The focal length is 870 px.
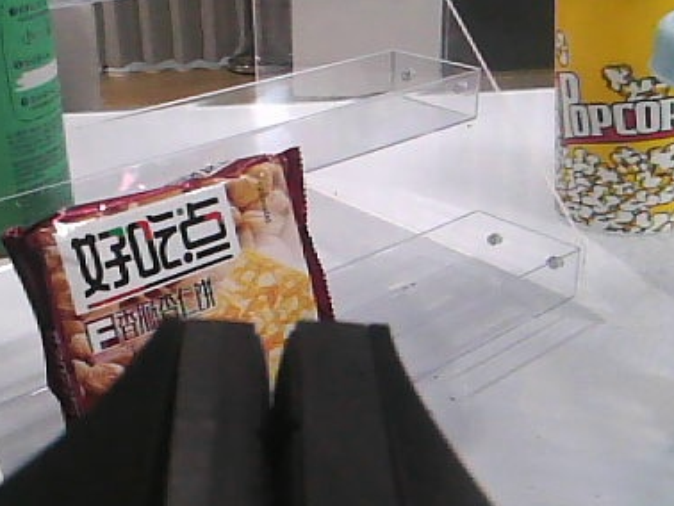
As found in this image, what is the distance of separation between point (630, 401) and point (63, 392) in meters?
0.268

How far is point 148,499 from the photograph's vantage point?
0.255 feet

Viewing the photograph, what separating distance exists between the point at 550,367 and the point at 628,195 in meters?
0.179

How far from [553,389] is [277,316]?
0.492ft

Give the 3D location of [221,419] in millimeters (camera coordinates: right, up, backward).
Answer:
(-12, -18, -94)

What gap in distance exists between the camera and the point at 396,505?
0.266ft

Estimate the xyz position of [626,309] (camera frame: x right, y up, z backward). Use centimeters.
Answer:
(16.6, -3.1, -52.2)

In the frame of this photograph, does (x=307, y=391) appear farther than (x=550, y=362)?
No

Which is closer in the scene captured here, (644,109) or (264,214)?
(264,214)

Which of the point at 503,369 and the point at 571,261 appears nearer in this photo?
the point at 503,369

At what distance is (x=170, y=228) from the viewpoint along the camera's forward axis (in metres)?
0.361

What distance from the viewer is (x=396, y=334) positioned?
50.0 cm

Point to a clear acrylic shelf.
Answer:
(238, 102)

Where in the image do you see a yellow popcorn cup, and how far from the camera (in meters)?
[632,84], 0.554 meters

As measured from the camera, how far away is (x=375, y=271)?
0.569m

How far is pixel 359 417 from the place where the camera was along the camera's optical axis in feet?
0.307

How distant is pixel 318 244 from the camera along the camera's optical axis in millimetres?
606

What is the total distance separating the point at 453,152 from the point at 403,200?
0.119 meters

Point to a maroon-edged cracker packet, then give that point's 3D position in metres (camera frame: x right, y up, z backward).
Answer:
(186, 277), at (-0.063, -0.010, -0.366)

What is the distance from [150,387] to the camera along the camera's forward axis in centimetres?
9.7
